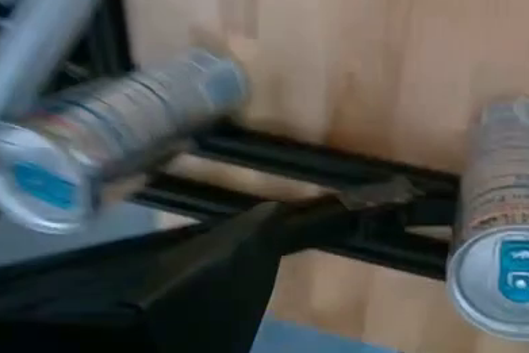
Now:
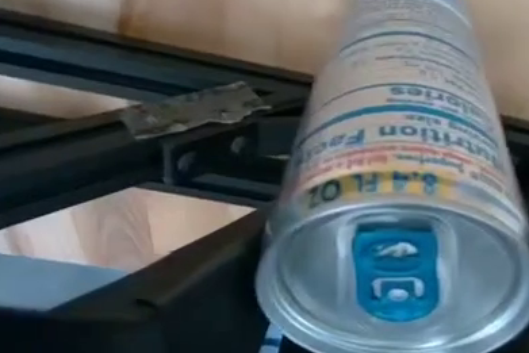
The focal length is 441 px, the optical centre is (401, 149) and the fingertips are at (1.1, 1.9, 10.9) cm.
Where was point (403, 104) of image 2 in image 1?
[523, 184]
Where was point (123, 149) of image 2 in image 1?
[339, 216]
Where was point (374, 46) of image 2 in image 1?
[502, 153]
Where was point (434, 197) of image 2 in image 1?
out of view
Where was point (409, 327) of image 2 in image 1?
[526, 311]
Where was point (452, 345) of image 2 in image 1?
out of view
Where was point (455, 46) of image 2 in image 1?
out of view
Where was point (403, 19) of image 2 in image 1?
[516, 138]
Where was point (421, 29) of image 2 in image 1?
[527, 143]
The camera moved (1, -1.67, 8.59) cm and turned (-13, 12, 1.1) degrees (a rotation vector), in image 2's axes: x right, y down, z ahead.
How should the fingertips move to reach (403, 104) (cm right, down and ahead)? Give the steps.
In image 1: (523, 184)
Lens distortion: small
With the camera's turn undone = (523, 184) rotated by (13, -12, -1.1) degrees = (428, 82)
Parallax in x = 428 − 403 = 25 px
Pixels from centre = 428 − 401 = 27 px
Depth = (focal length × move right − pixels from centre × move ahead) / parallax = (441 × 1 − 27 × 8.59) / 25 = (441 − 231.93) / 25 = 209.07 / 25 = 8.4 cm
Right of the camera = (x − centre x) × depth / focal length = (403 − 401) × 8.4 / 441 = 0.0 cm
Down from the camera = (y − centre y) × depth / focal length = (104 − 149) × 8.4 / 441 = -0.9 cm
From the fingertips = (right, down, depth) − fingertips = (0.0, -0.9, 8.4) − (1.1, 1.9, 10.9) = (-1.1, -2.8, -2.5) cm
Between the fingers? no
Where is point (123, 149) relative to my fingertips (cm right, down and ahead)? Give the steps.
In image 1: (339, 216)
Lens distortion: small
With the camera's turn undone = (339, 216) rotated by (13, -12, -1.1) degrees = (242, 118)
Parallax in x = 242 − 123 = 119 px
Pixels from centre = 242 − 401 = -159 px
Depth = (focal length × move right − pixels from centre × move ahead) / parallax = (441 × 1 − (-159) × 8.59) / 119 = (441 − (-1365.81)) / 119 = 1806.81 / 119 = 15.2 cm
Right of the camera = (x − centre x) × depth / focal length = (123 − 401) × 15.2 / 441 = -9.6 cm
Down from the camera = (y − centre y) × depth / focal length = (149 − 149) × 15.2 / 441 = 0.0 cm
From the fingertips = (right, down, depth) − fingertips = (-9.6, 0.0, 15.2) − (1.1, 1.9, 10.9) = (-10.7, -1.9, 4.3) cm
Between the fingers? no
